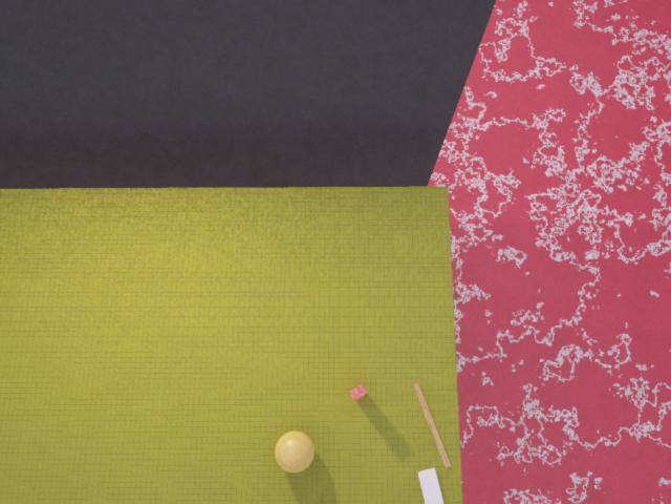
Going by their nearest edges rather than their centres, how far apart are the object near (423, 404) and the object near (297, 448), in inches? 7.7
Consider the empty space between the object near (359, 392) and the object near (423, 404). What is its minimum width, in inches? 3.3
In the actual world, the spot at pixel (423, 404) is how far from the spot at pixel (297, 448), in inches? 9.0
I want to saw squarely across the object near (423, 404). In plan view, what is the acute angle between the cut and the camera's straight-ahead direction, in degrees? 70
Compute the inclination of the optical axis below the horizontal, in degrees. 76
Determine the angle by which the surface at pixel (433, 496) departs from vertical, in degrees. 90
